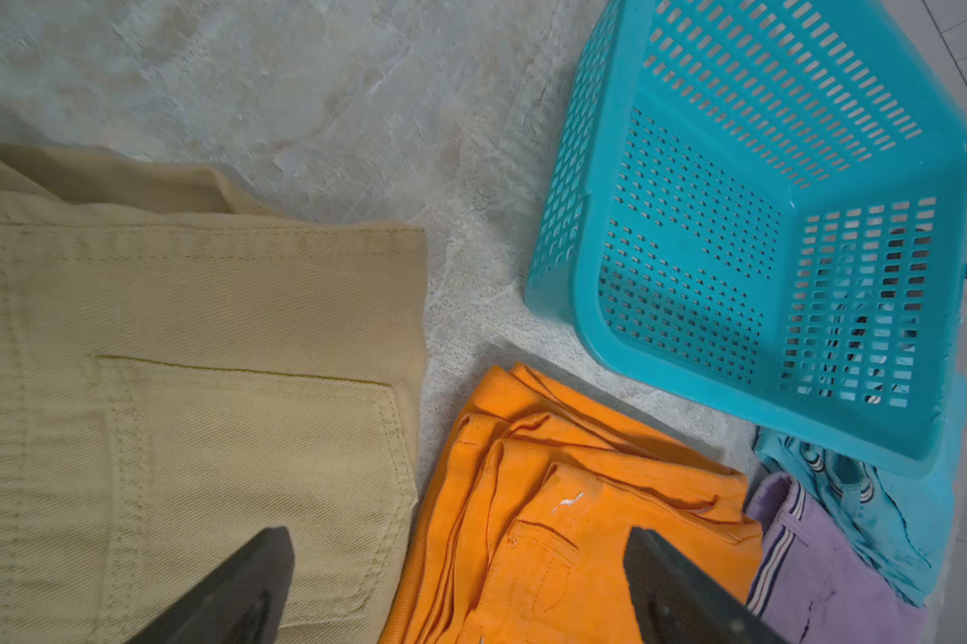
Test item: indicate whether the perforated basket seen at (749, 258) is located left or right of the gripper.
right

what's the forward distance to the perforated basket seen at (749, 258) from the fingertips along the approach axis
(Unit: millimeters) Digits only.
260

